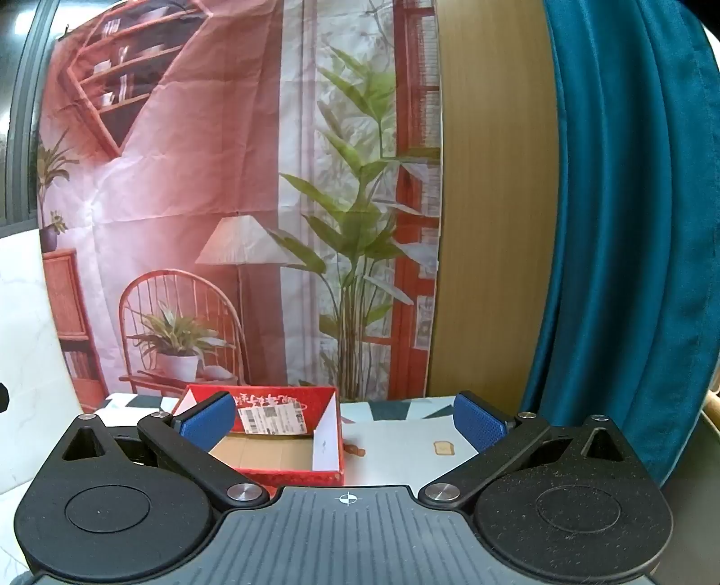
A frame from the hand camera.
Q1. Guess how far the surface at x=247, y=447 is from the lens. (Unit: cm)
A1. 63.5 cm

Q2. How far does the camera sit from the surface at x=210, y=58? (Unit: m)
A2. 0.614 m

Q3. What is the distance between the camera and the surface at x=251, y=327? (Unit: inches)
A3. 34.5 in

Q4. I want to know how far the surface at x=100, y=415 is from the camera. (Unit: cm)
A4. 68.2 cm

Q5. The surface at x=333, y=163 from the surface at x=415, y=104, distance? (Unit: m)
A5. 0.250 m

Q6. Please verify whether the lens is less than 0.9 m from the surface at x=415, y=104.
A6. Yes

